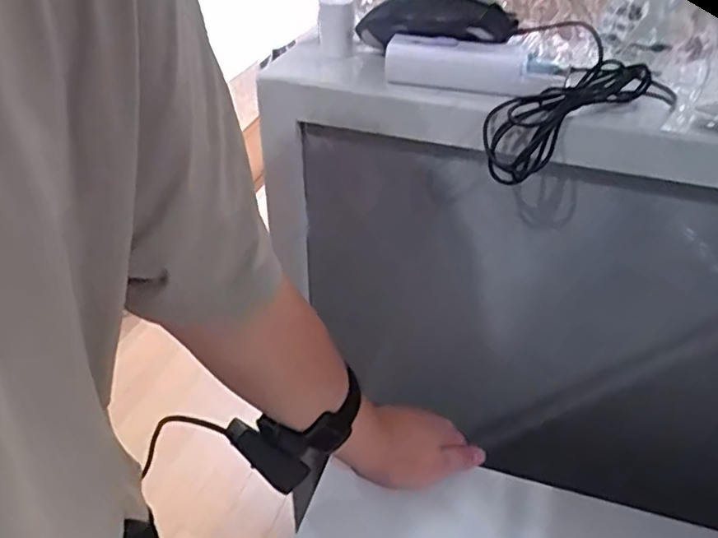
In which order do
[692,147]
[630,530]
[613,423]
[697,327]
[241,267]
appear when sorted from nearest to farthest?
[241,267], [692,147], [630,530], [697,327], [613,423]

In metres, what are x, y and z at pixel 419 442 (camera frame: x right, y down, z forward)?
(0.050, 0.144, 0.518)

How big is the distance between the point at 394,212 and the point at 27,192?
35.6cm

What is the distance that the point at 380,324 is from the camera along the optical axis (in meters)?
0.610

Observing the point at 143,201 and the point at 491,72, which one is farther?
the point at 491,72

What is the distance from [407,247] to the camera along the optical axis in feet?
1.857

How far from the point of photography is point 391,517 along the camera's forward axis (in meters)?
0.521

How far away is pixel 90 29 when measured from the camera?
0.227 meters

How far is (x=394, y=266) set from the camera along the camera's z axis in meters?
0.582

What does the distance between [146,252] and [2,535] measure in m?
0.130

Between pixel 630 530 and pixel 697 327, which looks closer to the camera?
pixel 630 530

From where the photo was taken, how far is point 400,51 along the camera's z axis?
18.23 inches

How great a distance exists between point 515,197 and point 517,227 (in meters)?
0.031

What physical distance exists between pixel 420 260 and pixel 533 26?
21.5 cm

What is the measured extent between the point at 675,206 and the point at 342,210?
267 millimetres

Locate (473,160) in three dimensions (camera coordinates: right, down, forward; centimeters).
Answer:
(8.5, -8.0, 46.4)

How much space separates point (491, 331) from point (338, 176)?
0.212 metres

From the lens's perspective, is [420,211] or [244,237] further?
[420,211]

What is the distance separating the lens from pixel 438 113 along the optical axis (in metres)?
0.457

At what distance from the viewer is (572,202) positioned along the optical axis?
0.476 metres

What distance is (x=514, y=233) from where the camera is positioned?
0.517m

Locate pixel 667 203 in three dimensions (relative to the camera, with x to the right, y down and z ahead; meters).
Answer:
(0.232, -0.049, 0.470)

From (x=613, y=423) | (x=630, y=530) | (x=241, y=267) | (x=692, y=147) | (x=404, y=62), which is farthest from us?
(x=613, y=423)
